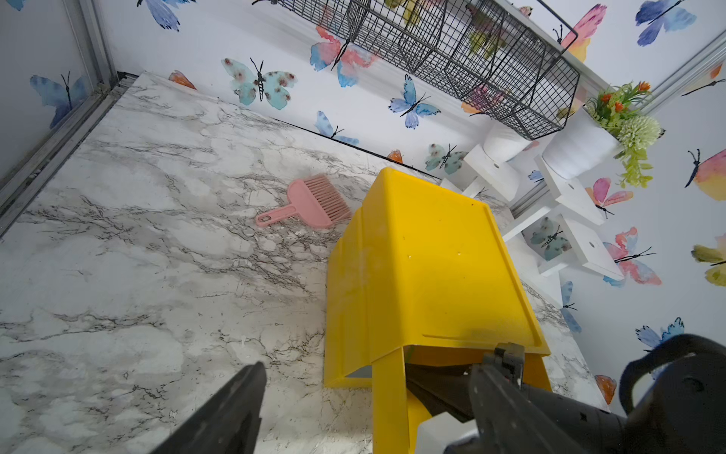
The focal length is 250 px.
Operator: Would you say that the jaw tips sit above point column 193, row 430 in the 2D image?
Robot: yes
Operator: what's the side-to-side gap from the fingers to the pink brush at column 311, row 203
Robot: 0.111 m left
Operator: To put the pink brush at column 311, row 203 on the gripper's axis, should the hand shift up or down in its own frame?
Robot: down
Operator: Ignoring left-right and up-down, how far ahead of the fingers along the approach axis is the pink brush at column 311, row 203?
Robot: approximately 0.418 m
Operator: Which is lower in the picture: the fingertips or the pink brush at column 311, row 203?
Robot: the fingertips
